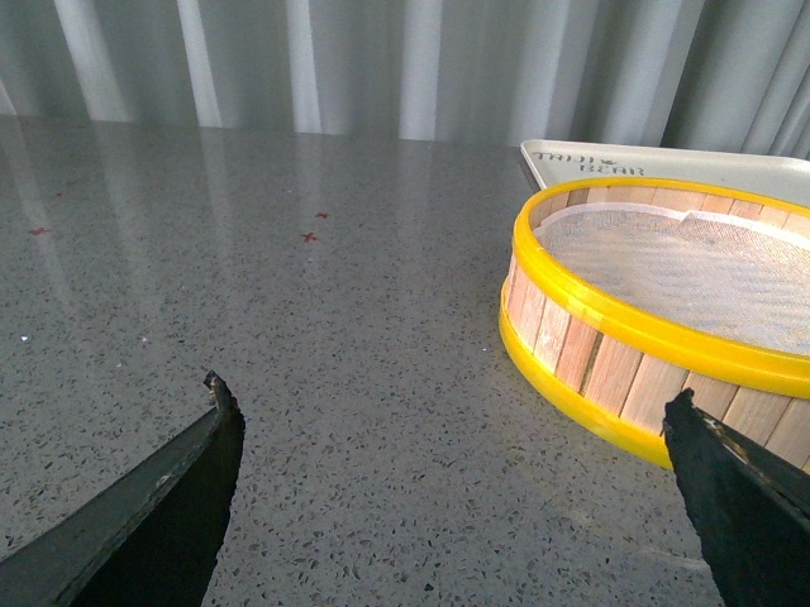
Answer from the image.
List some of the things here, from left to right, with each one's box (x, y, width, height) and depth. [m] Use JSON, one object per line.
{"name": "round wooden yellow-rimmed container", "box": [500, 178, 310, 294], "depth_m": 0.221}
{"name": "white tray", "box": [521, 139, 289, 68], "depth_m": 0.646}

